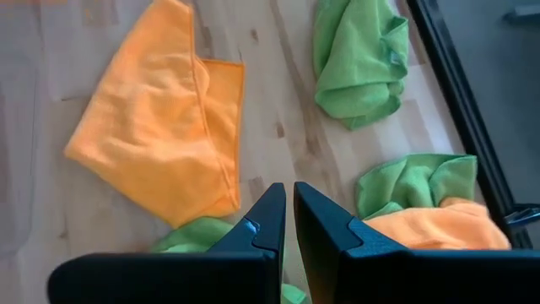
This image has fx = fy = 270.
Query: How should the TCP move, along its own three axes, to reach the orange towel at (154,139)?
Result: 13.8 centimetres left, 4.0 centimetres down and 19.4 centimetres forward
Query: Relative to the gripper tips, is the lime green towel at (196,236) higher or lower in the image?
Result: Lower
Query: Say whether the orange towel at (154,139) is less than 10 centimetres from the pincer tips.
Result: Nope
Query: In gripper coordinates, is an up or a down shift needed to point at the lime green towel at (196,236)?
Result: Down
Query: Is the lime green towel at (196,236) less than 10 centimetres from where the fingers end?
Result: Nope
